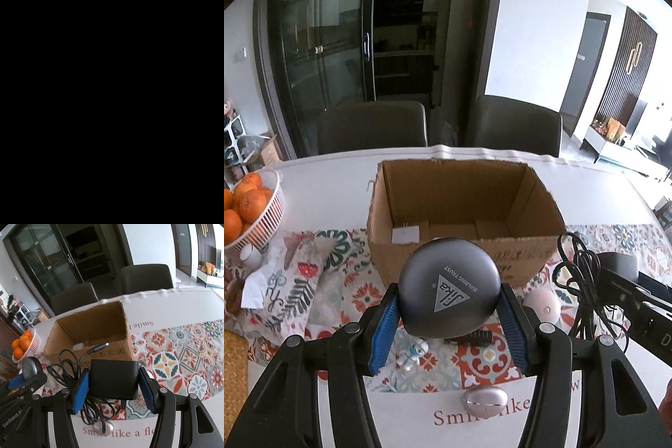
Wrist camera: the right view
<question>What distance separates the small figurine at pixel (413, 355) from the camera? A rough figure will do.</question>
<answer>Roughly 25 cm</answer>
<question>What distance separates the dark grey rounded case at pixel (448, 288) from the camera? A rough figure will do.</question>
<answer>Roughly 10 cm</answer>
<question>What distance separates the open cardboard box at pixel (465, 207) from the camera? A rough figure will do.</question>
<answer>Roughly 38 cm</answer>
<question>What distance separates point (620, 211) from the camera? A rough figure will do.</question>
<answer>Roughly 51 cm</answer>
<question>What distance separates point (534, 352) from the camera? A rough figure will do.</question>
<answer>Roughly 6 cm</answer>
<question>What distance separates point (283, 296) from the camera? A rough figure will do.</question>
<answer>Roughly 23 cm</answer>
